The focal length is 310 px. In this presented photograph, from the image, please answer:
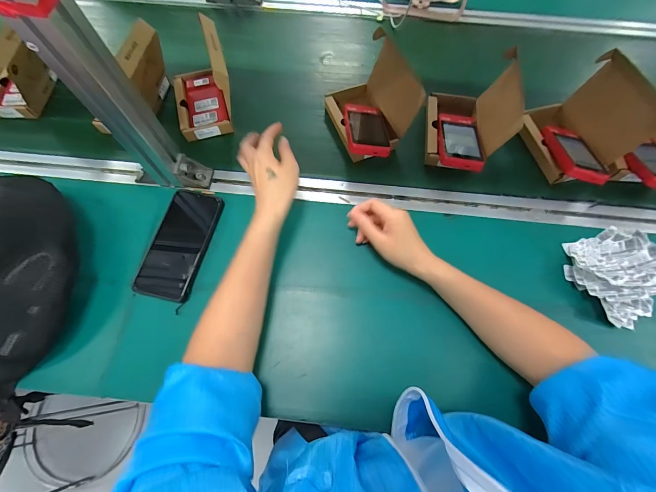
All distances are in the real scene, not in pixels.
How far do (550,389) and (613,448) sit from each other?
8.7 cm

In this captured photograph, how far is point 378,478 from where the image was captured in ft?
0.79

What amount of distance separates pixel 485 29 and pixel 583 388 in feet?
2.28

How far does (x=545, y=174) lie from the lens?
0.51 meters

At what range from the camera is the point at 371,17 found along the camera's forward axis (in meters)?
0.66

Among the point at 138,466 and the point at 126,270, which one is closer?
the point at 138,466

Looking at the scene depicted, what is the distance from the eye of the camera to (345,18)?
66.9cm

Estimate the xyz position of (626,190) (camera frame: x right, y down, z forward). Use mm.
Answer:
(518, -95, 530)

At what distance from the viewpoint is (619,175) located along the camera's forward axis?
514 mm

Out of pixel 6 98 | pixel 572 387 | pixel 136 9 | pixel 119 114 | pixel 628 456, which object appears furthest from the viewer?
pixel 136 9

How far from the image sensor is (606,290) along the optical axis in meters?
0.40

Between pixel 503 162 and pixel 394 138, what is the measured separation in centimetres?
19.0

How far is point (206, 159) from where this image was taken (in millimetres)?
537

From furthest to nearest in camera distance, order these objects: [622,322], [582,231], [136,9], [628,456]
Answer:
[136,9]
[582,231]
[622,322]
[628,456]

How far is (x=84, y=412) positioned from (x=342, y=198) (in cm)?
122.9

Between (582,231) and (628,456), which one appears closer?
(628,456)

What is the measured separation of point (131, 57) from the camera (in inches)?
17.80

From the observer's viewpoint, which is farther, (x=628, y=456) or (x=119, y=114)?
(x=119, y=114)

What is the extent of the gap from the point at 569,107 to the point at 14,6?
29.50 inches

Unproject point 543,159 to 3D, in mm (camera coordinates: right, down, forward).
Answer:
(355, -142, 505)

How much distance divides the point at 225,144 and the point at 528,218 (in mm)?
511

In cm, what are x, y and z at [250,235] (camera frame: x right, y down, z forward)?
(-9.1, -1.2, 35.8)

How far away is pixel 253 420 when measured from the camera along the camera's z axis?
0.31m
